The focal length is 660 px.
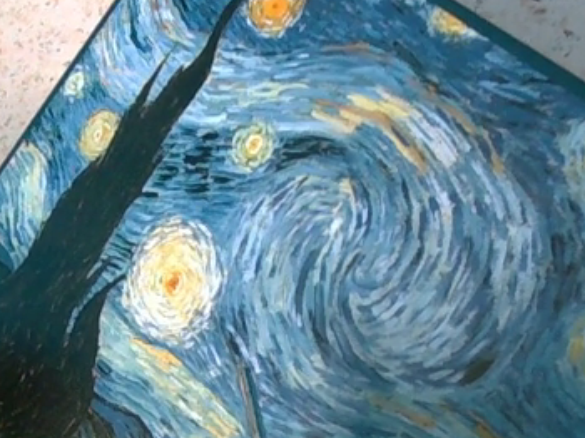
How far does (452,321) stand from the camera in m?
0.099

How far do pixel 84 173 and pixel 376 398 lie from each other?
3.18 inches

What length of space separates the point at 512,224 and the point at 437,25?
37 mm

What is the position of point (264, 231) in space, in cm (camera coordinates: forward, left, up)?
(11.8, 0.5, -0.2)

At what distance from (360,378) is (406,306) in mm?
14

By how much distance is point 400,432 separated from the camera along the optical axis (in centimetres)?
9.9

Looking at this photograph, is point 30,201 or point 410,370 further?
point 30,201

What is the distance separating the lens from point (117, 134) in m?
0.140

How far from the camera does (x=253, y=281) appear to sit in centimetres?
11.7

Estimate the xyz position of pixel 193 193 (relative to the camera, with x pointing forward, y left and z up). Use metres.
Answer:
(0.127, 0.019, 0.005)

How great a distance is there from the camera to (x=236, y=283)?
11.9 centimetres

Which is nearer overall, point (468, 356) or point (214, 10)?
point (468, 356)

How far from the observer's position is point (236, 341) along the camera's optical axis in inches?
4.57

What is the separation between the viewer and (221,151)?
0.414 ft

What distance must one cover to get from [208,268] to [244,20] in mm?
49

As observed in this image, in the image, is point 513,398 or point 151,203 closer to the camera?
point 513,398

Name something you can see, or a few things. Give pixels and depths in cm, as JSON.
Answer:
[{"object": "thin grey key", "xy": [259, 432], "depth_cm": 11.0}]

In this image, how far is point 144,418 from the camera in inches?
4.76
